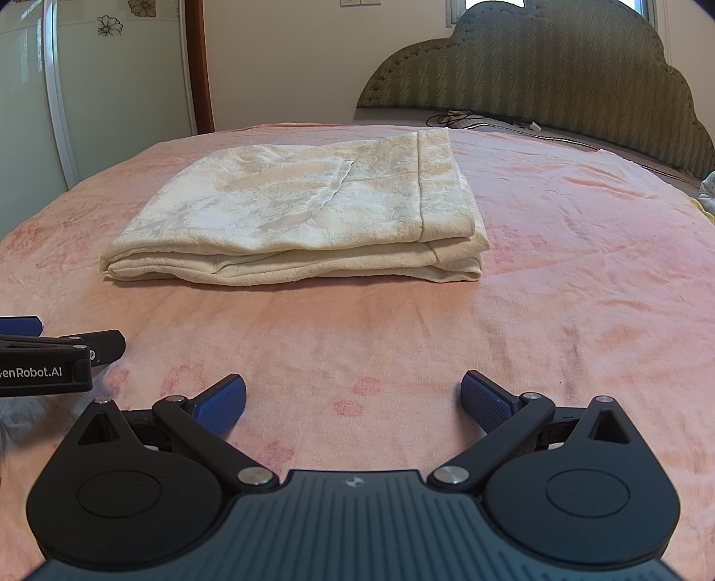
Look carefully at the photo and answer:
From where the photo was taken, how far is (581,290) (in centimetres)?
19.6

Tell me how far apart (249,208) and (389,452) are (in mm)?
202

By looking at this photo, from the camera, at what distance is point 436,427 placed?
13.1cm

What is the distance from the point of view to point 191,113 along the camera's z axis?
4.242ft

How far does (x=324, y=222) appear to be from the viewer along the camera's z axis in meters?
0.20

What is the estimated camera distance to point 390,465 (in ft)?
0.39

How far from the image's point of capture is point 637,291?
0.19 m

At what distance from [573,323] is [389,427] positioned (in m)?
0.13

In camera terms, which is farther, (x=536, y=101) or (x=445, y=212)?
(x=536, y=101)

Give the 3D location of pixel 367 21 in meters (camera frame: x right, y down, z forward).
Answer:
(0.046, -1.208, 1.061)

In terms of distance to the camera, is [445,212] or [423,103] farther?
[423,103]

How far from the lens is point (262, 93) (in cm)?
131.6

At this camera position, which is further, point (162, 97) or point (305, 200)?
point (162, 97)

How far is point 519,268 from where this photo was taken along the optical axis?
0.22 metres

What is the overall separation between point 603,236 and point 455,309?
0.684ft

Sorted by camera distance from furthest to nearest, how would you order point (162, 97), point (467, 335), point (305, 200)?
point (162, 97), point (305, 200), point (467, 335)

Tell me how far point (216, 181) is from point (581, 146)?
157.4 cm

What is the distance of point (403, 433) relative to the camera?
130 millimetres

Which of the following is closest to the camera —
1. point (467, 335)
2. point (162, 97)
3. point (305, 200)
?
point (467, 335)

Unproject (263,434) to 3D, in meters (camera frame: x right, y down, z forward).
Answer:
(-0.039, 0.055, 0.128)

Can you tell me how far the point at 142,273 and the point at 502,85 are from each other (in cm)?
152.9

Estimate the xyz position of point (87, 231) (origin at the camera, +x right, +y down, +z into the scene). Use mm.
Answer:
(-316, -83, 292)

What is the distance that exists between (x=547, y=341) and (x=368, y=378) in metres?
0.10
